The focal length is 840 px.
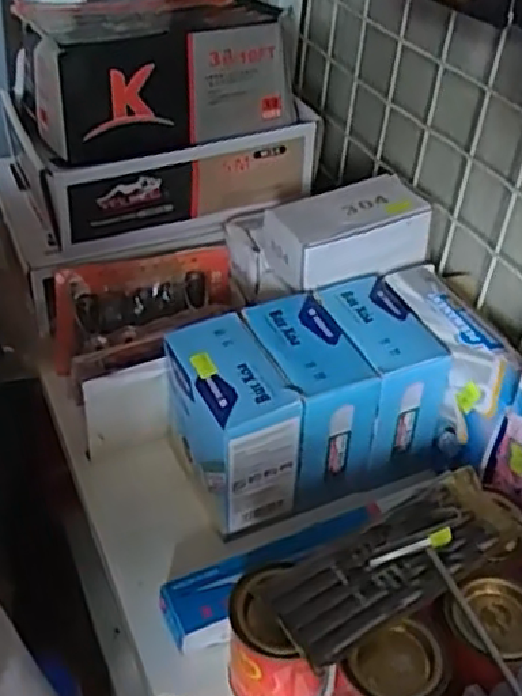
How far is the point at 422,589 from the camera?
0.452 m

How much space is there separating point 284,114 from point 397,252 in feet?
0.525

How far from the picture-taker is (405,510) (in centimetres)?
49.3

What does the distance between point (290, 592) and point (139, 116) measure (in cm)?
35.9

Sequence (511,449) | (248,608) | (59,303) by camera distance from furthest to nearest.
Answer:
(59,303) → (511,449) → (248,608)

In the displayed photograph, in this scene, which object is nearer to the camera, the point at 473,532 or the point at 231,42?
the point at 473,532

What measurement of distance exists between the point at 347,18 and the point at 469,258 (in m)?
0.247

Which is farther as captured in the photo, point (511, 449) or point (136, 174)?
point (136, 174)

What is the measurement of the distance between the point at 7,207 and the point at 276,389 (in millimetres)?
327

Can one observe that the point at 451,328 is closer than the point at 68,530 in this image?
Yes

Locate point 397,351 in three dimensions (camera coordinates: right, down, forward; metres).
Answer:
(0.088, 0.002, 0.545)

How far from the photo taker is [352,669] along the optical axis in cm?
43.0

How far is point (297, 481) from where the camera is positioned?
21.63 inches

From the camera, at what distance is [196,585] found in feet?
1.668

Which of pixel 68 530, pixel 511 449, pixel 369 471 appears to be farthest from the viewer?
pixel 68 530

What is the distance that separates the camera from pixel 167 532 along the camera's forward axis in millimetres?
575

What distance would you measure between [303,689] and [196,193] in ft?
1.230

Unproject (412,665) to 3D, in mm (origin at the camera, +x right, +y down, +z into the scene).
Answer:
(78, 163, 443)

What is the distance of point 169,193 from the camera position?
2.127ft

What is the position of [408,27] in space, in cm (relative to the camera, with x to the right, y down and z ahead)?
(11.6, -25.1, 64.6)

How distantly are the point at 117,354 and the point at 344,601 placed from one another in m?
0.228

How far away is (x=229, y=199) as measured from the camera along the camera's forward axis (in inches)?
26.65

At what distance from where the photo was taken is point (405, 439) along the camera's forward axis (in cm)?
57.5
